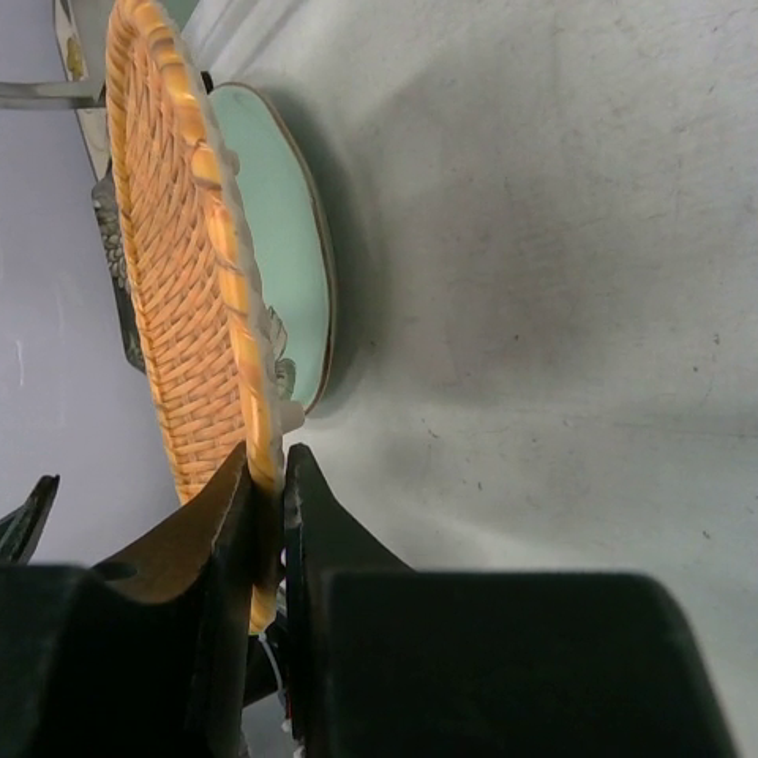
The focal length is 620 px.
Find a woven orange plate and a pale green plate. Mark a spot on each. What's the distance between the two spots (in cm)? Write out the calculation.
Woven orange plate: at (177, 269), depth ≈ 19.5 cm
Pale green plate: at (278, 221), depth ≈ 35.4 cm
Gap in the image plane ≈ 6.3 cm
Depth gap = 35.4 − 19.5 = 15.9 cm
Distance = √(gap in the image plane² + depth gap²) = √(6.3² + 15.9²) = 17.1 cm
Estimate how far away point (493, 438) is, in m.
0.250
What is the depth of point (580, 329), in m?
0.200
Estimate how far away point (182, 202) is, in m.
0.167
